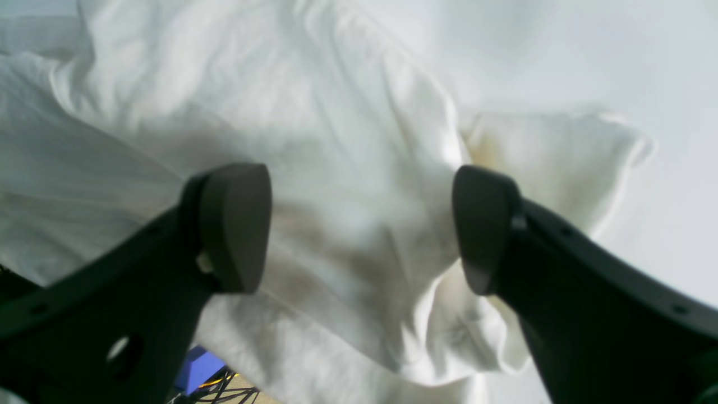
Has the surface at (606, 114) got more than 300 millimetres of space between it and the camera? Nope
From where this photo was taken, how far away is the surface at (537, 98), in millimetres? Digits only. 191
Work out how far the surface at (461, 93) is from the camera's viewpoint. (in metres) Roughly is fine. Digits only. 0.19
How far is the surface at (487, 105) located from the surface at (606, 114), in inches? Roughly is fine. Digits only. 3
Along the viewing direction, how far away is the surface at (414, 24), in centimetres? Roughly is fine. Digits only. 19
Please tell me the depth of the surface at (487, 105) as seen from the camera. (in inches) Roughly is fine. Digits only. 8
